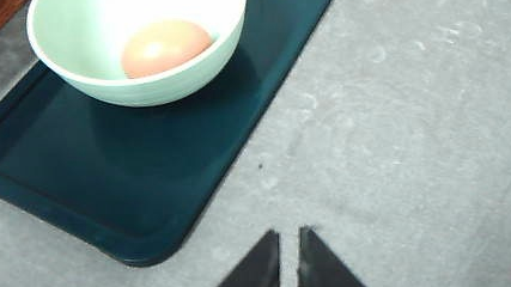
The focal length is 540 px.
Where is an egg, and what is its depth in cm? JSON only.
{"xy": [159, 47], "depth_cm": 34.6}
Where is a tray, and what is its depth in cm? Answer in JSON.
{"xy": [122, 177], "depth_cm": 33.3}
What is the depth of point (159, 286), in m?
0.30
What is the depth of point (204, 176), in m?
0.33
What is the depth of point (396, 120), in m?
0.35
